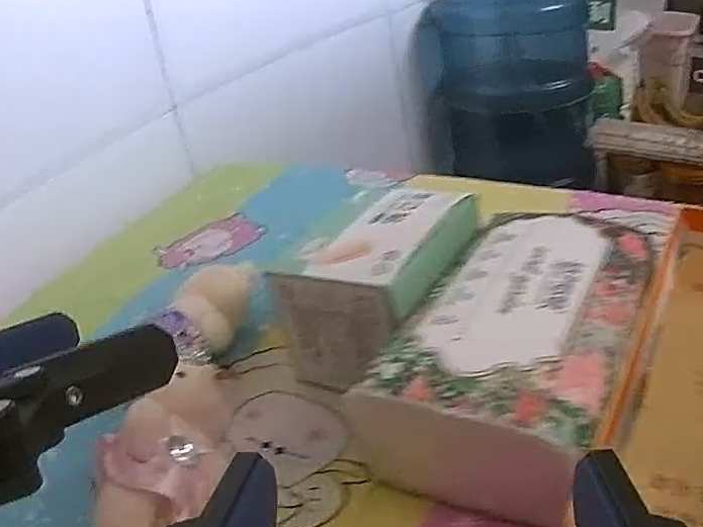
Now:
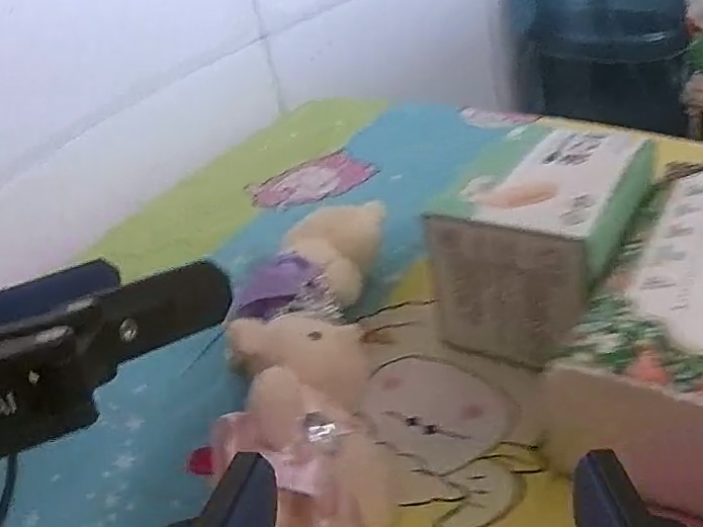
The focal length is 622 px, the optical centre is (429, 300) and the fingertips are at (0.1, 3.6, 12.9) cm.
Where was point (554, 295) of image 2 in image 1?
[373, 334]
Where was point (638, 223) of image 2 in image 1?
[452, 269]
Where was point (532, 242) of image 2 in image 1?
[347, 291]
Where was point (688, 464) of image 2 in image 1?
[467, 469]
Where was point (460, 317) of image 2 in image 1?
[307, 357]
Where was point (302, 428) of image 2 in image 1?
[167, 447]
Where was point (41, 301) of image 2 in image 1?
out of view
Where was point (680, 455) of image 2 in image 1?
[460, 462]
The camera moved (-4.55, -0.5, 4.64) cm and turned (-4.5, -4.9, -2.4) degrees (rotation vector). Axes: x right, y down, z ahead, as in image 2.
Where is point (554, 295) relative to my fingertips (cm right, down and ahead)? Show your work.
Match in image 1: (373, 334)
Lens distortion: small
With the camera's turn undone = (373, 334) rotated by (4.5, 4.9, 2.4) degrees = (426, 284)
Disparity in x = 426 - 554 = -128 px
Pixels from centre = 426 - 429 = -3 px
Depth = (focal length * move right - pixels from centre * move ahead) / disparity = (622 * (-4.55) - (-3) * 4.64) / (-128) = (-2830.1 - (-13.92)) / (-128) = -2816.18 / (-128) = 22.0 cm
Right of the camera = (x - centre x) * depth / focal length = (554 - 429) * 22.0 / 622 = 4.4 cm
Down from the camera = (y - centre y) * depth / focal length = (295 - 300) * 22.0 / 622 = -0.2 cm
Offset = (right, down, depth) - fingertips = (4.4, -0.2, 22.0) - (0.1, 3.6, 12.9) = (4.3, -3.8, 9.1) cm
Between the fingers? no
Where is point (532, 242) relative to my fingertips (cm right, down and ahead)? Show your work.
Match in image 1: (347, 291)
Lens distortion: small
With the camera's turn undone = (347, 291) rotated by (4.5, 4.9, 2.4) degrees = (402, 240)
Disparity in x = 402 - 532 = -130 px
Pixels from centre = 402 - 429 = -27 px
Depth = (focal length * move right - pixels from centre * move ahead) / disparity = (622 * (-4.55) - (-27) * 4.64) / (-130) = (-2830.1 - (-125.28)) / (-130) = -2704.82 / (-130) = 20.8 cm
Right of the camera = (x - centre x) * depth / focal length = (532 - 429) * 20.8 / 622 = 3.4 cm
Down from the camera = (y - centre y) * depth / focal length = (242 - 300) * 20.8 / 622 = -1.9 cm
Offset = (right, down, depth) - fingertips = (3.4, -1.9, 20.8) - (0.1, 3.6, 12.9) = (3.3, -5.5, 7.9) cm
Between the fingers? no
